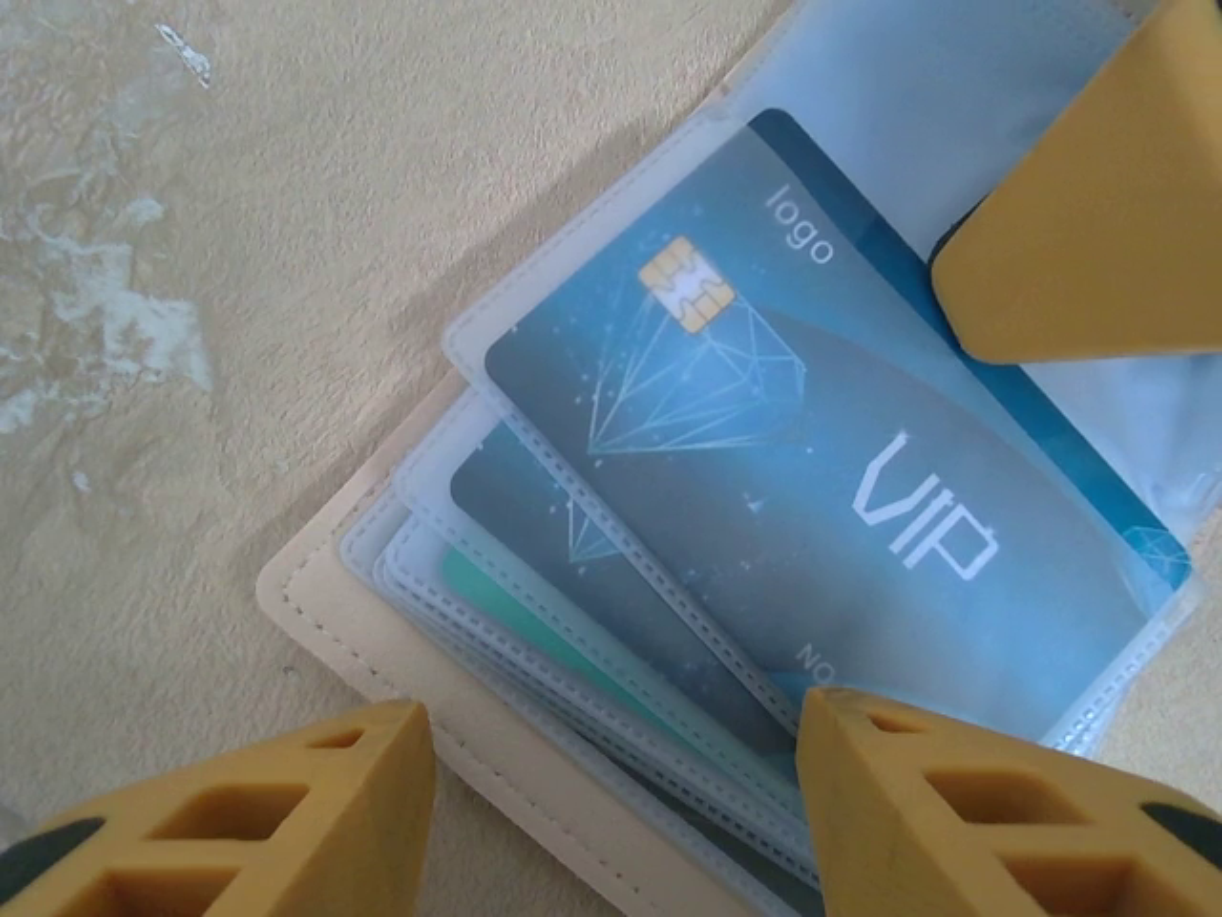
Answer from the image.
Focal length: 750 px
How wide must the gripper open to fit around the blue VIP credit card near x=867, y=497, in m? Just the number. 0.050
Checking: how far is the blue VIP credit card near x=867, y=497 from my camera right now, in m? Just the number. 0.099
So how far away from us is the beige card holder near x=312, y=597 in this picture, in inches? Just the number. 4.0
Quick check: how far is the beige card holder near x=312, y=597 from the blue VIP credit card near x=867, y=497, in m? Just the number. 0.077
